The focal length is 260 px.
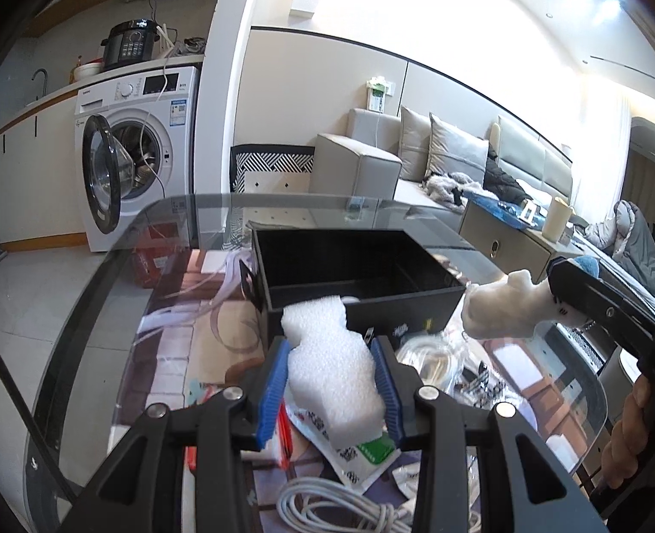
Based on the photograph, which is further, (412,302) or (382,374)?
(412,302)

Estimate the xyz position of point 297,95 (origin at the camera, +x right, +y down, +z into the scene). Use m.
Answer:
(-0.183, -1.033, 1.343)

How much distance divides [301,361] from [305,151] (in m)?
1.629

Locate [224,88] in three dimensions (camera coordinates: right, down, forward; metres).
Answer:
(-0.415, -0.716, 0.822)

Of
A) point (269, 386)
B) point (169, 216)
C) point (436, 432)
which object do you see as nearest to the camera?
point (436, 432)

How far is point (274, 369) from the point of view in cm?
9.3

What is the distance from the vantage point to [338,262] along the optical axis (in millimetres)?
299

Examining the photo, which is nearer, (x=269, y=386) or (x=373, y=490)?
(x=269, y=386)

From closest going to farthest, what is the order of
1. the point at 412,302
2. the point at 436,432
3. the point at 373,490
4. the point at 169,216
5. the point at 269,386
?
the point at 436,432 < the point at 269,386 < the point at 373,490 < the point at 412,302 < the point at 169,216

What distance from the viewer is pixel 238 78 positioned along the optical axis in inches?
44.09

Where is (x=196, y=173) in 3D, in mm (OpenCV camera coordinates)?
(-562, -404, 985)

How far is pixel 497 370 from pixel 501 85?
2.476 m

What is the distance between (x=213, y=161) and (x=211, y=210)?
67.0 cm

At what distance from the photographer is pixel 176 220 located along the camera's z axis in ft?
1.364

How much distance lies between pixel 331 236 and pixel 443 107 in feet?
6.226

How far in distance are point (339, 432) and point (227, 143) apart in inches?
52.33

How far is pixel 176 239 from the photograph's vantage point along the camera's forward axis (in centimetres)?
35.9

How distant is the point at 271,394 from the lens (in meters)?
0.082

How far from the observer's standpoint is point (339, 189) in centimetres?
112.4

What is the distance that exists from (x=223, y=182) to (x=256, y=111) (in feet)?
1.962

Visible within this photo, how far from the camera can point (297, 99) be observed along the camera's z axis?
1360 millimetres

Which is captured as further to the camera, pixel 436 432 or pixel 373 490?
pixel 373 490

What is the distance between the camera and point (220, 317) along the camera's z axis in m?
0.242
